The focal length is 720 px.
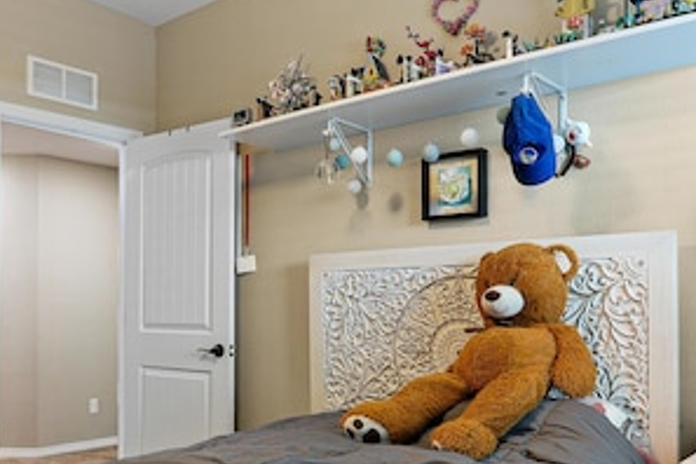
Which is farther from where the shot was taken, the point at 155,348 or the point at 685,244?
the point at 155,348

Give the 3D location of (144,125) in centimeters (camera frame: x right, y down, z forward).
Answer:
(-117, -60, 408)

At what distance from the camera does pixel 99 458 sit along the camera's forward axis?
5254 mm

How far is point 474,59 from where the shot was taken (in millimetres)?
2772

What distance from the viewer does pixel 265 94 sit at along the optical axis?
3.60 metres

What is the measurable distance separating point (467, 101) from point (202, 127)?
138 centimetres

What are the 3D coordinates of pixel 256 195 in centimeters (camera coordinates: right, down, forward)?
(-47, -17, 360)

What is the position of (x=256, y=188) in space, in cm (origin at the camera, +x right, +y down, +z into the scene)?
(-47, -21, 361)

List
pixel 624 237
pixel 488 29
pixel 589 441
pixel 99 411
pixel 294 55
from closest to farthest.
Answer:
pixel 589 441, pixel 624 237, pixel 488 29, pixel 294 55, pixel 99 411

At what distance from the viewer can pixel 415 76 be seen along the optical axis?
287 centimetres

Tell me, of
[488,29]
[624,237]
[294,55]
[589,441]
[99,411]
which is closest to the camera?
[589,441]

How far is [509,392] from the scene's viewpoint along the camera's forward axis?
210cm

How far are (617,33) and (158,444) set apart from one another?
2723 mm

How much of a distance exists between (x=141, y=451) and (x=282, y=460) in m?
2.04

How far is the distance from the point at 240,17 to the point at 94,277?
2926mm

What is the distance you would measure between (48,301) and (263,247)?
2759mm

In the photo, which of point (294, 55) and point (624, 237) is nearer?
point (624, 237)

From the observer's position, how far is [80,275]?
224 inches

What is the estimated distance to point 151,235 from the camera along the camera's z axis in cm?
376

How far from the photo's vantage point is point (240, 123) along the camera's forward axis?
3.47m

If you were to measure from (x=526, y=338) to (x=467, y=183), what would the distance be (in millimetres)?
832

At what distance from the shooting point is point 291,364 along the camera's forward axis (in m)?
3.36

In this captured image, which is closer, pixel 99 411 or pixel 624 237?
pixel 624 237
